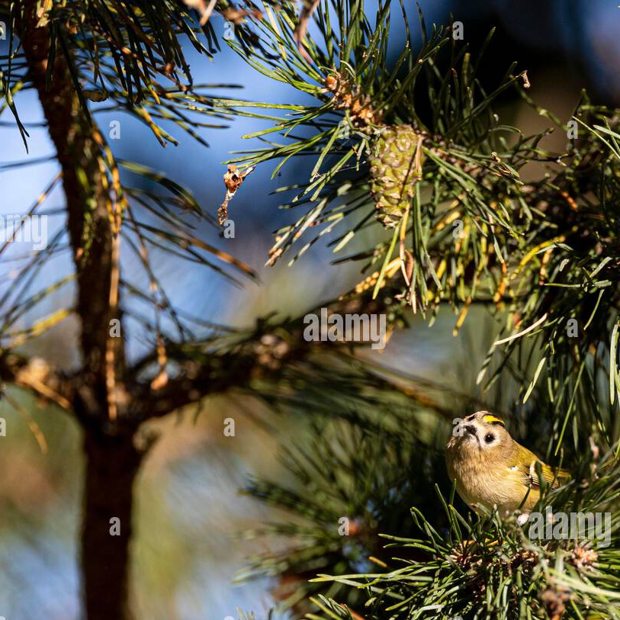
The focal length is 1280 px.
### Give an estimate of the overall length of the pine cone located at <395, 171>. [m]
0.042

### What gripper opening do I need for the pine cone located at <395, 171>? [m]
0.020

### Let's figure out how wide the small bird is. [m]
0.037

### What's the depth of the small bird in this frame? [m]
0.587

